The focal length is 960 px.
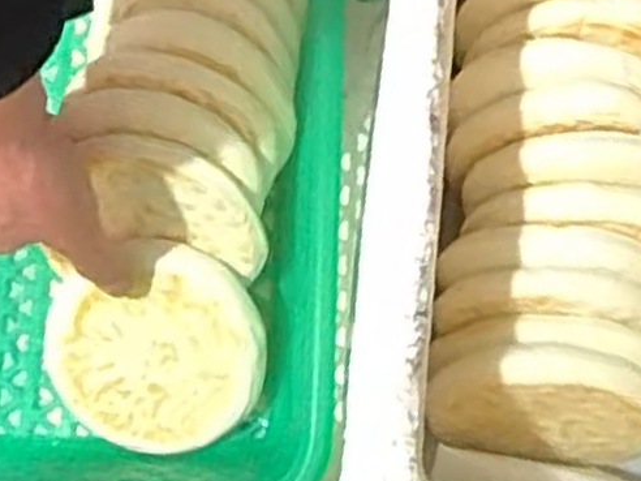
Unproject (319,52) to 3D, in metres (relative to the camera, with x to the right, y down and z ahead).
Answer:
(0.000, -0.101, 0.516)

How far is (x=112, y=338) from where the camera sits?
53.3cm

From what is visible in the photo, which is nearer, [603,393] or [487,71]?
[603,393]

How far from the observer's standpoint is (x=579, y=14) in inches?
17.55

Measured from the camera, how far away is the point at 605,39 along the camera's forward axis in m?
0.451

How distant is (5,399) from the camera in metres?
0.574

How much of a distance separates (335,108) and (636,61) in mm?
153

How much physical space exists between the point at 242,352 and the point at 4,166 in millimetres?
173

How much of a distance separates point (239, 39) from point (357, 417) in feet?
0.827

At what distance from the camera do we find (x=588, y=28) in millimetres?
448

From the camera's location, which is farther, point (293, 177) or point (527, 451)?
point (293, 177)

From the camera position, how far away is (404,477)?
0.319 metres

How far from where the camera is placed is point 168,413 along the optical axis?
54.2 centimetres

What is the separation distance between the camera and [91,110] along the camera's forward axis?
0.511 meters

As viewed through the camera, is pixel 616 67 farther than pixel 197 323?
No

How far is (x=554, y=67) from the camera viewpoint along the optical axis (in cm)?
44.5

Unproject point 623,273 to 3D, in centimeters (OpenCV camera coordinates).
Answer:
(13.6, 1.5, 42.7)

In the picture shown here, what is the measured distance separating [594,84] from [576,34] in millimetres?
27

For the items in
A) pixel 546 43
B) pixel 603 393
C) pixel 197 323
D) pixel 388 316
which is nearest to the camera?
pixel 388 316

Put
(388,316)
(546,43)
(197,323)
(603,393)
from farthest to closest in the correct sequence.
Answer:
(197,323), (546,43), (603,393), (388,316)

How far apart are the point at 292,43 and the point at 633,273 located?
22.7cm

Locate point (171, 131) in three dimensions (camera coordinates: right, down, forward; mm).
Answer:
(-78, -58, 510)

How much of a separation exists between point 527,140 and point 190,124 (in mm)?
178
